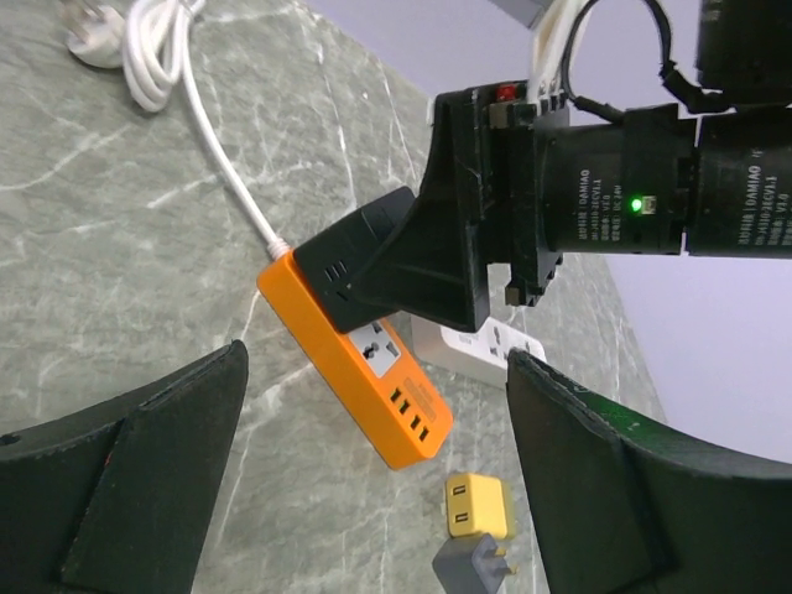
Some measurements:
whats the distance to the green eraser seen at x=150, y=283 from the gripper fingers The camera can't see the green eraser from here.
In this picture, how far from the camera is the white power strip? The depth of the white power strip is 16.5 inches.
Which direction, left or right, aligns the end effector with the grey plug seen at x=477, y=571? Horizontally, the grey plug seen at x=477, y=571 is offset from the gripper to the right.
